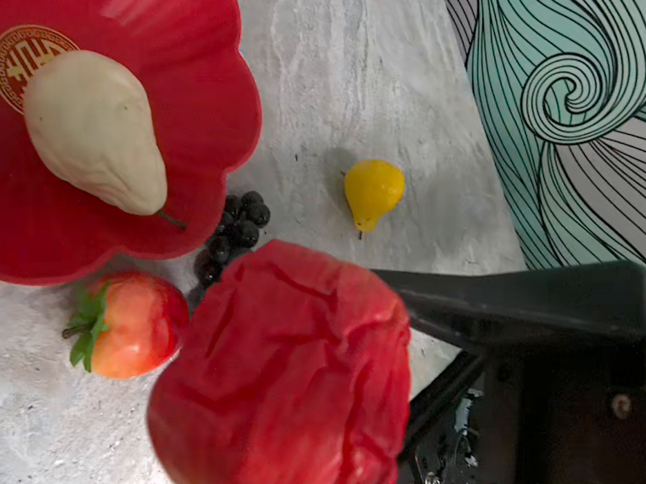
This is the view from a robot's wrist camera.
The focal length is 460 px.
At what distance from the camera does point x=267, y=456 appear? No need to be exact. Approx. 10 cm
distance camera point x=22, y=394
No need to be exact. Approx. 24 cm
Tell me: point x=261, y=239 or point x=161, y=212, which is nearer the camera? Point x=161, y=212
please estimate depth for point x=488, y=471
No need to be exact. Approx. 17 cm
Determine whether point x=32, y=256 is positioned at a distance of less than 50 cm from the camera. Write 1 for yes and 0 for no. 1
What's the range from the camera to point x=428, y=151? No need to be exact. Approx. 56 cm
